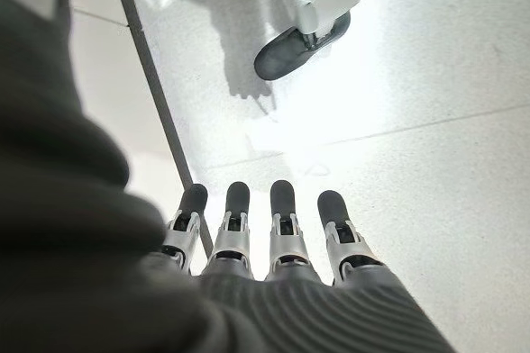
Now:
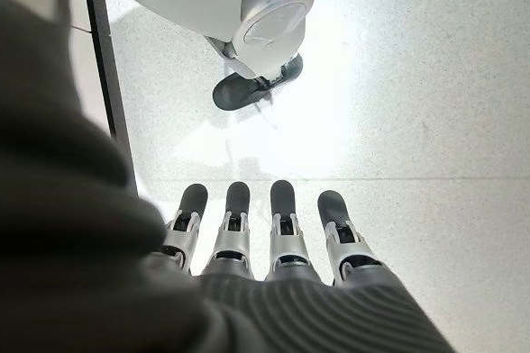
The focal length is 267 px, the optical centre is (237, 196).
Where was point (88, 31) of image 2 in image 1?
[126, 25]
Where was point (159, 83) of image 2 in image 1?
[197, 67]
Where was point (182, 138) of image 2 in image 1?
[228, 119]
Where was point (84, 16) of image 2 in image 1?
[118, 12]
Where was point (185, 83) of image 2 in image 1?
[223, 61]
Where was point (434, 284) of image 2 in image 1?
[529, 226]
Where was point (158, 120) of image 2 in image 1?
[201, 106]
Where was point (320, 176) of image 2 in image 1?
[380, 131]
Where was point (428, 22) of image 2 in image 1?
out of view
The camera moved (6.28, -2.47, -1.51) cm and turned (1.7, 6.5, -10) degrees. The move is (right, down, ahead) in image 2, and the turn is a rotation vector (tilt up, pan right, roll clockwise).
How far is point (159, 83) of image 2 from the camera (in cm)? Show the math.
In image 1: (197, 67)
Lens distortion: small
Corrected for the turn = (197, 67) rotated by (-1.7, -6.5, 10) degrees = (189, 67)
Shift in x = 189 - 159 = 30 px
Pixels from centre = 189 - 237 = -48 px
Depth = (focal length * move right - pixels from centre * move ahead) / shift = (267 * 6.28 - (-48) * (-1.51)) / 30 = (1676.76 - 72.48) / 30 = 1604.28 / 30 = 53.5 cm
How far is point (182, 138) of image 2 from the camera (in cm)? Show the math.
In image 1: (228, 119)
Lens distortion: small
Corrected for the turn = (228, 119) rotated by (-1.7, -6.5, 10) degrees = (211, 124)
Shift in x = 211 - 182 = 29 px
Pixels from centre = 211 - 237 = -26 px
Depth = (focal length * move right - pixels from centre * move ahead) / shift = (267 * 6.28 - (-26) * (-1.51)) / 29 = (1676.76 - 39.26) / 29 = 1637.5 / 29 = 56.5 cm
